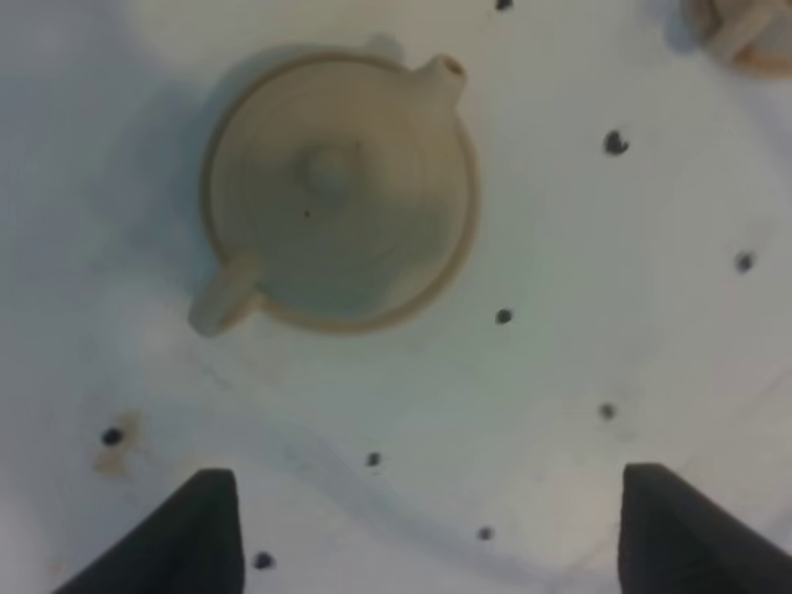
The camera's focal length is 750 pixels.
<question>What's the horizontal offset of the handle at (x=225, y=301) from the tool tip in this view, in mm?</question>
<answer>left by 68 millimeters</answer>
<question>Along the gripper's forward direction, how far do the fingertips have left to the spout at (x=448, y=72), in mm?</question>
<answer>around 197 millimeters</answer>
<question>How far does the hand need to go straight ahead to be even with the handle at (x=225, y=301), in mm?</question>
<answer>around 155 millimeters</answer>
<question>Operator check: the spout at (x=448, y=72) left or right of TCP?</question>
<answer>right</answer>
